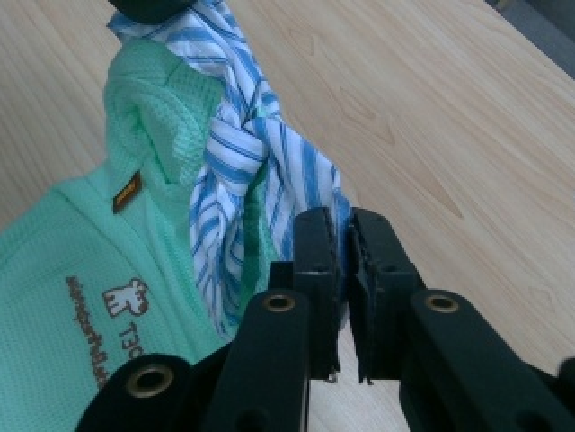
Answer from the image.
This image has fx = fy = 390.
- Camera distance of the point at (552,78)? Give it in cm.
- The point at (552,78) sits about 32.7 centimeters away.
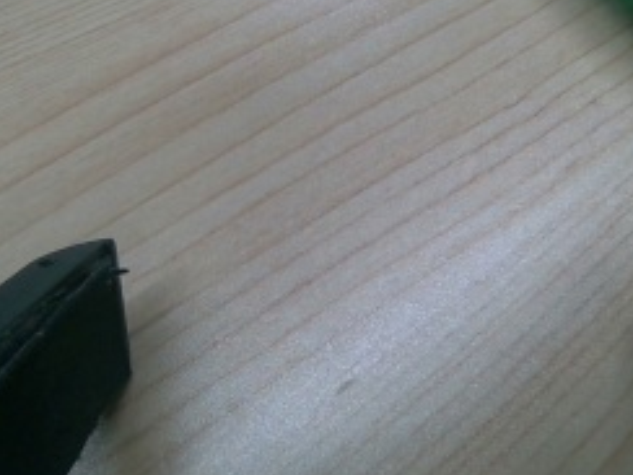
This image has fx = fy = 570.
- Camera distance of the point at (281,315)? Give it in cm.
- The point at (281,315) sits about 10.1 centimeters away.
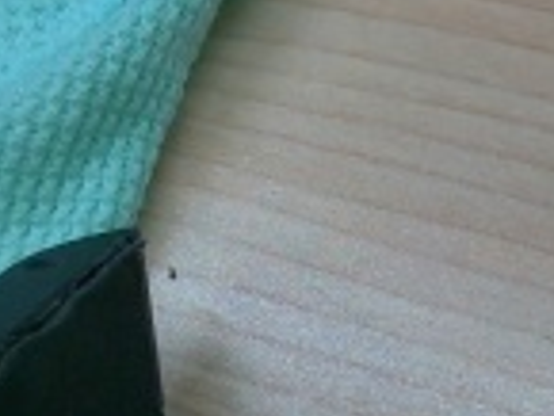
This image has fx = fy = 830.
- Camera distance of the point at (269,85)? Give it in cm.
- The point at (269,85) sits about 11.9 centimeters away.
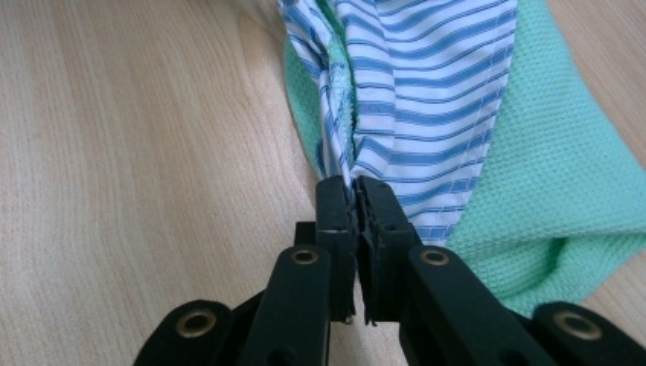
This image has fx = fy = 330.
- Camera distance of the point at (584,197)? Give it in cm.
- The point at (584,197) sits about 12.5 centimeters away.
